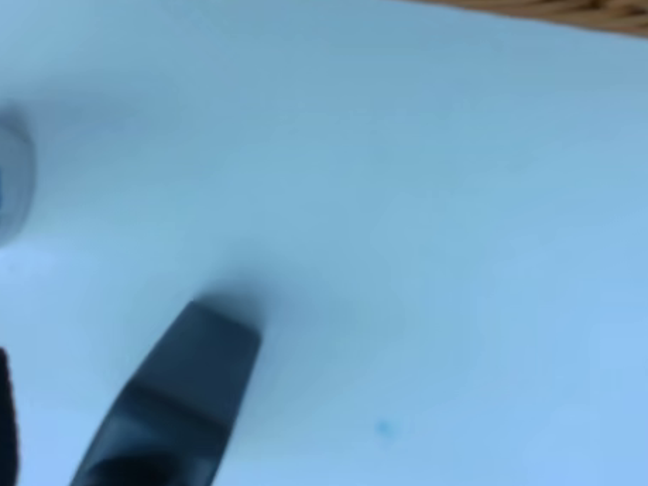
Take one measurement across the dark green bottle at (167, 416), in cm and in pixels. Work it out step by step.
True span: about 3.4 cm
Opposite edges: (120, 393), (226, 446)
Span in the image = sqrt((226 - 120)^2 + (446 - 393)^2) = 119 px
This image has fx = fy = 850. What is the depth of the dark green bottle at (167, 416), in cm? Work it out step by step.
Depth = focal length * true span / span in the image = 850 * 3.4 / 119 = 24.3 cm
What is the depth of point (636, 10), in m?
0.251
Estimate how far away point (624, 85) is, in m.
0.322
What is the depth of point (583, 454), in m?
0.334
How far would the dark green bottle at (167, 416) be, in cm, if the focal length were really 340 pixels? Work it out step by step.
Depth = focal length * true span / span in the image = 340 * 3.4 / 119 = 9.7 cm
